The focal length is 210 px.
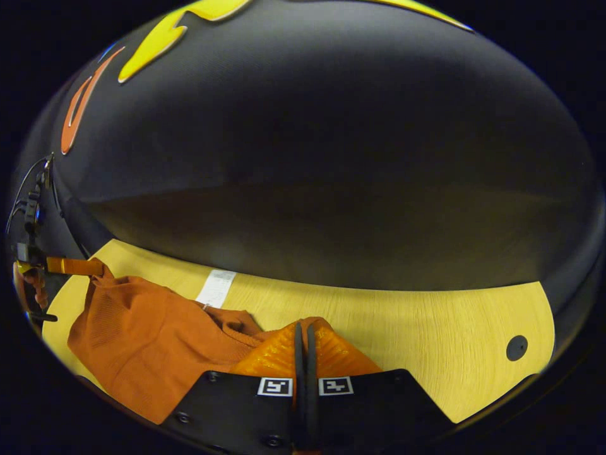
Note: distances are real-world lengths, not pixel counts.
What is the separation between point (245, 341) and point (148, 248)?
1.120ft

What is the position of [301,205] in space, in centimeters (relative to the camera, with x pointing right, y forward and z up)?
(-0.1, 16.8, 2.1)

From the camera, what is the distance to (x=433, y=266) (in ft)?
0.641

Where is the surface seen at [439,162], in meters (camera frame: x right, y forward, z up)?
(0.093, 0.109, 0.052)

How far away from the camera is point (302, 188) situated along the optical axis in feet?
0.503

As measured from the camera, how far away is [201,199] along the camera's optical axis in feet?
0.605

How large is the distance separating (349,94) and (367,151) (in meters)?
0.044

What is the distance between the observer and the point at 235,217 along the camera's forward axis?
7.77 inches

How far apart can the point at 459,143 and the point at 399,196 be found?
0.068 m

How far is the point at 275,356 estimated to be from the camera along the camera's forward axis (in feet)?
0.287

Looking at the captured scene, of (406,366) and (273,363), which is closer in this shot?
(273,363)

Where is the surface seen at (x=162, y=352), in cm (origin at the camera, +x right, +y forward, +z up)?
(-18.1, 16.2, -17.9)

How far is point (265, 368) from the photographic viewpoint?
0.251 ft

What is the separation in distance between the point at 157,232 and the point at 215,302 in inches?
6.36

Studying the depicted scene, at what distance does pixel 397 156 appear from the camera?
0.115 meters

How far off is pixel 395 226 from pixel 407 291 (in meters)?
0.146

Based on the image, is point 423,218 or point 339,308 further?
point 339,308

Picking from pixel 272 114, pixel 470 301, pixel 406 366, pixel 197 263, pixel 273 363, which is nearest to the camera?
pixel 273 363

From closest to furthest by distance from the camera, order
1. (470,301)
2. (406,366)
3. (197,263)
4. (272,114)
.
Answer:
(272,114), (406,366), (470,301), (197,263)

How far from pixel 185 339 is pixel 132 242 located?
0.343 metres

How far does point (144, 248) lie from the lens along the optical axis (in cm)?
36.8

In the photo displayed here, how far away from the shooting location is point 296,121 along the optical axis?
111mm

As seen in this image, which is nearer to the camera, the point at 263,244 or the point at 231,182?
the point at 231,182
